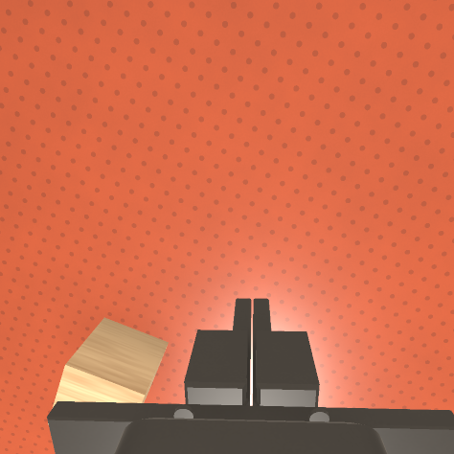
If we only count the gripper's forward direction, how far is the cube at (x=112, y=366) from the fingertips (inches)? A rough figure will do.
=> 2in
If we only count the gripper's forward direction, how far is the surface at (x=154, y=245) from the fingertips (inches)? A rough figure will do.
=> 4in
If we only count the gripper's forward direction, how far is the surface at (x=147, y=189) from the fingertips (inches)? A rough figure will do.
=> 4in
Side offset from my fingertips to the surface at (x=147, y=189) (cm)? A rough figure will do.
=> 7cm to the left
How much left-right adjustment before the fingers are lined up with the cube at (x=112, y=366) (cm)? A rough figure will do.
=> 9cm to the left
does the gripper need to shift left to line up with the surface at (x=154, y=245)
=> yes
